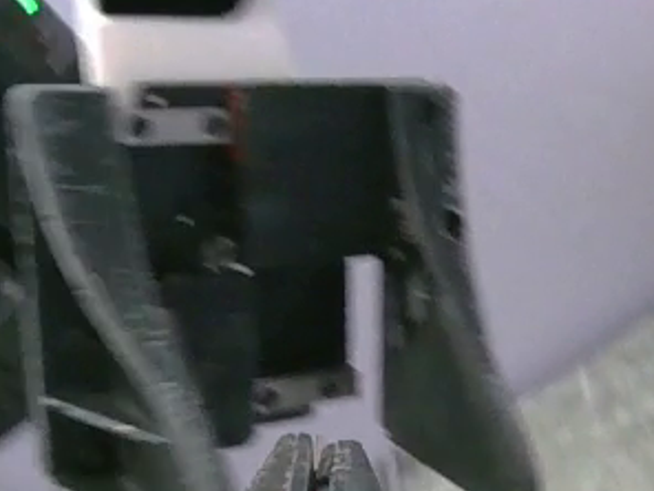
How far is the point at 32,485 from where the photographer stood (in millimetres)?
810

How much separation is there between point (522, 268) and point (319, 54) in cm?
23.3

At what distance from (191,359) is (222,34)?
0.292ft

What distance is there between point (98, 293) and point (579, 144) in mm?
551

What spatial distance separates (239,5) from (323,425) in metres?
0.596

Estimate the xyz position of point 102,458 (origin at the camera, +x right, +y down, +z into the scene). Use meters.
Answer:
(-0.057, 0.055, 0.242)

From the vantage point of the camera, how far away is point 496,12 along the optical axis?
662 millimetres

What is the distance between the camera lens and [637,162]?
716mm

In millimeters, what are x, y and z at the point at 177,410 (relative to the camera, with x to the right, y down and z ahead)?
(-32, 36, 206)

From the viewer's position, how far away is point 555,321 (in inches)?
30.69

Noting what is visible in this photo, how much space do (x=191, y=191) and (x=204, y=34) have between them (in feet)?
0.139

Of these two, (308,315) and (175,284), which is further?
(308,315)

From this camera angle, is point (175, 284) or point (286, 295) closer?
point (175, 284)

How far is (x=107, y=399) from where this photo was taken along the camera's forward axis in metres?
0.236

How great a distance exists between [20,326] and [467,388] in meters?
0.178

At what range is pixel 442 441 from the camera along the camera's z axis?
249 mm

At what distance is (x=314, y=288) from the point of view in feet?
0.940

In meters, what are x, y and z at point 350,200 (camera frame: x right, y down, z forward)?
(0.007, -0.012, 0.273)

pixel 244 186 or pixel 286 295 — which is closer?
pixel 244 186

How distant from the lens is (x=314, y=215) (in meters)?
0.269

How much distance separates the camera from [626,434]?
2.238 feet
